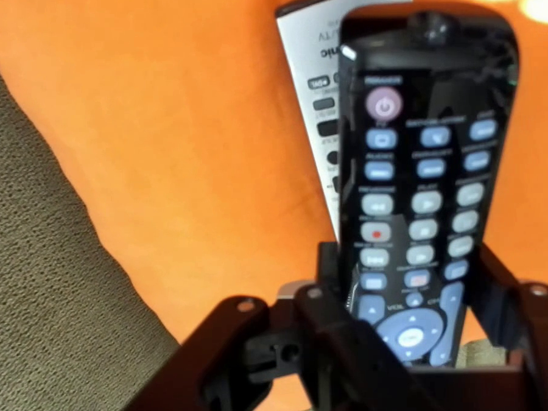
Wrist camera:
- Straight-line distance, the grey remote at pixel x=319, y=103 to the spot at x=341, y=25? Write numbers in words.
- Six centimetres.
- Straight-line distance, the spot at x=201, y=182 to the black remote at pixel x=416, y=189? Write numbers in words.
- Eleven centimetres.
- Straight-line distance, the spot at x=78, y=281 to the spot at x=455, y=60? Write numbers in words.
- Twenty-nine centimetres.
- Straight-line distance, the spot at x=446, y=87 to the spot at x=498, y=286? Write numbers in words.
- Six centimetres.
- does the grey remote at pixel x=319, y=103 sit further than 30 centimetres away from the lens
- No.
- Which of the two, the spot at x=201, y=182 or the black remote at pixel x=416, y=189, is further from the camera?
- The spot at x=201, y=182.
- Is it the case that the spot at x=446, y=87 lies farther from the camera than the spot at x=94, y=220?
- No.
